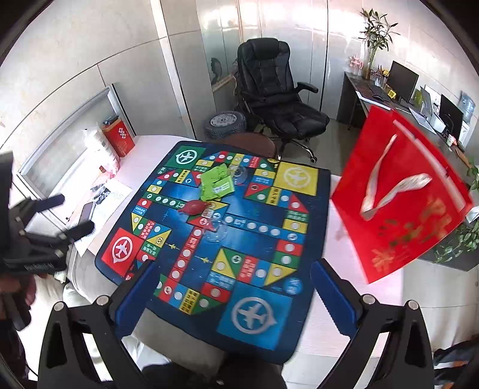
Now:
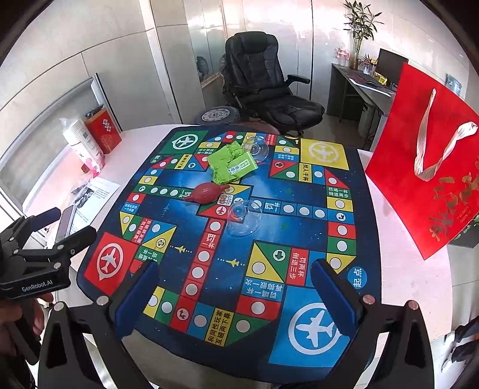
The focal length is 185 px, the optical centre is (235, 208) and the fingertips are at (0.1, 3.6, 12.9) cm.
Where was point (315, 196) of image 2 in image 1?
[275, 217]
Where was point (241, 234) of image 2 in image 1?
[213, 240]
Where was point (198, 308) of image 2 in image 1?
[178, 287]
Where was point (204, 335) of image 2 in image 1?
[178, 305]
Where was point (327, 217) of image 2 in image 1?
[280, 236]
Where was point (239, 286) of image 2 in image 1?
[205, 276]
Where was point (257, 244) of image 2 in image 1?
[222, 249]
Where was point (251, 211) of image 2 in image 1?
[224, 224]
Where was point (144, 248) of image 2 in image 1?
[147, 243]
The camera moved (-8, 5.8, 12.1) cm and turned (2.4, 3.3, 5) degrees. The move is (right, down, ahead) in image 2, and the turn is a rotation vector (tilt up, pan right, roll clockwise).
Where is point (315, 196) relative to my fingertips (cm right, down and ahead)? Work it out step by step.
In image 1: (275, 217)
Lens distortion: too large to triangulate
Depth by eye ≈ 34.1 cm
Right of the camera ≈ 15.6 cm
Down from the camera ≈ -2.3 cm
From the fingertips = (right, down, depth) - fingertips = (15.6, -2.3, 34.1) - (0.1, 3.6, 12.9) = (15.5, -5.9, 21.2) cm
Would the fingertips close on that exact spot? no
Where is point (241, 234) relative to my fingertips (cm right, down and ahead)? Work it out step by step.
In image 1: (213, 240)
Lens distortion: small
Without the rotation = (213, 240) rotated by (-2.4, -3.3, -5) degrees = (205, 251)
Disparity in x = 205 - 241 = -36 px
Pixels from centre = 205 - 235 = -30 px
Depth = (focal length · move right - pixels from centre · move ahead) / disparity = (185 · (-8) - (-30) · 12.1) / (-36) = (-1480 - (-363)) / (-36) = -1117 / (-36) = 31.0 cm
Right of the camera ≈ 0.9 cm
Down from the camera ≈ 4.5 cm
From the fingertips = (right, down, depth) - fingertips = (0.9, 4.5, 31.0) - (0.1, 3.6, 12.9) = (0.8, 0.9, 18.1) cm
Would the fingertips close on that exact spot? no
